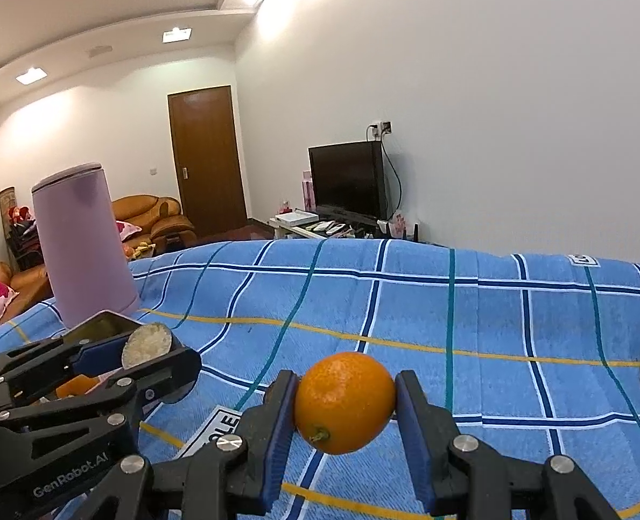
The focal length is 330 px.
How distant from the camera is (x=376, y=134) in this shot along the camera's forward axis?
1807 mm

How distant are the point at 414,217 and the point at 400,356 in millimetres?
1562

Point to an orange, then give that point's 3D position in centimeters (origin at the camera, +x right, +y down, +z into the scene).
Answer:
(344,403), at (0.7, 4.4, 9.6)

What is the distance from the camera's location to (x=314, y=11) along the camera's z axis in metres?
2.045

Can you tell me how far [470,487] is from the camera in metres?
0.053

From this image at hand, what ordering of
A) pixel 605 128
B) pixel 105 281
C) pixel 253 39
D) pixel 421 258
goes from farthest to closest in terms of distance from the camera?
pixel 253 39 > pixel 605 128 > pixel 105 281 > pixel 421 258

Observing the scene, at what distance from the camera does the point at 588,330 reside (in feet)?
0.746

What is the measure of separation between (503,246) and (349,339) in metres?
1.238

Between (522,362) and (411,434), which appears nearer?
(411,434)

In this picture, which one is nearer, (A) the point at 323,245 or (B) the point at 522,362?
(B) the point at 522,362

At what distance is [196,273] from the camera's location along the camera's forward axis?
0.431 m

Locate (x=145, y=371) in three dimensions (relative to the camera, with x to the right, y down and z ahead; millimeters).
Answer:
(-81, 48, 130)

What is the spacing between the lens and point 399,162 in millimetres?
1736

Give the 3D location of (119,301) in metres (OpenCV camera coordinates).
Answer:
(-0.290, 0.051, 0.411)

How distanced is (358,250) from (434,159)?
1.333m

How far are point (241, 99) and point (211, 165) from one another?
97.2 centimetres

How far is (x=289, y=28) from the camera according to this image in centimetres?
243.8

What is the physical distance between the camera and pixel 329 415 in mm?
95
